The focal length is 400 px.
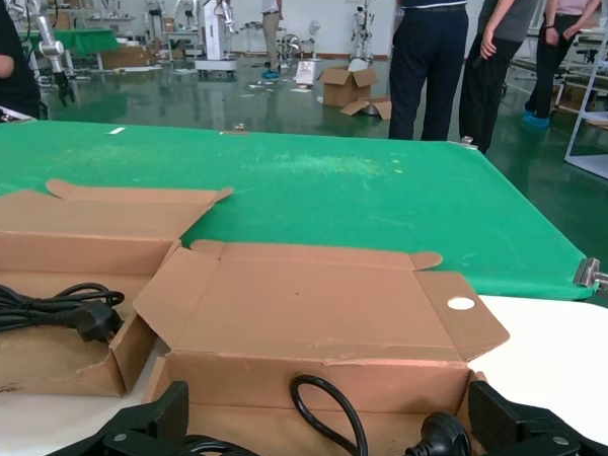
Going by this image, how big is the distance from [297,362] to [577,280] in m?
0.36

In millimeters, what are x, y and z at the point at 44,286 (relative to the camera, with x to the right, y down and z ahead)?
(-299, 67, 452)

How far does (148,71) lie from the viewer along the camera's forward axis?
20.220 feet

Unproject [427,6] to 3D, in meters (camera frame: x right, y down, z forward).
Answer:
(0.548, -0.987, 1.763)

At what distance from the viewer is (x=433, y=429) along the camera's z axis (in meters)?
0.27

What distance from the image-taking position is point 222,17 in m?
5.93

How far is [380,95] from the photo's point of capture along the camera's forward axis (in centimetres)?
418.4

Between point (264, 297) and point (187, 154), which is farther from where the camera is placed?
point (187, 154)

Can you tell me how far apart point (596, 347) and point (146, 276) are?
491 millimetres

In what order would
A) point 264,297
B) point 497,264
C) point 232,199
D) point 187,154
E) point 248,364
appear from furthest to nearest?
1. point 187,154
2. point 232,199
3. point 497,264
4. point 264,297
5. point 248,364

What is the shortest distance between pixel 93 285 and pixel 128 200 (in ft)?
0.79

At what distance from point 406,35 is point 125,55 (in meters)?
5.53

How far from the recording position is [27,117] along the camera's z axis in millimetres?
1436

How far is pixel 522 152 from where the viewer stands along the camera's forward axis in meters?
3.15

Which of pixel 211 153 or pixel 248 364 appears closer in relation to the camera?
pixel 248 364

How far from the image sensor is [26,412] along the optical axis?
0.32m

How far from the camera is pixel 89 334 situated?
35.0cm

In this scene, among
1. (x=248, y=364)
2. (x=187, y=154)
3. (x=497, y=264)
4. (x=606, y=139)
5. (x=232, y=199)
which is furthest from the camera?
(x=606, y=139)

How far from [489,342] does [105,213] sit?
502 mm

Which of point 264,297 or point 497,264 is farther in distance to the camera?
point 497,264

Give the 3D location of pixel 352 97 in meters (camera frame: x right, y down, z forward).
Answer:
(0.476, -1.287, 3.935)

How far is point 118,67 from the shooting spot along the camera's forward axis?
237.97 inches

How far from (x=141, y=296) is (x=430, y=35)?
186.4 centimetres
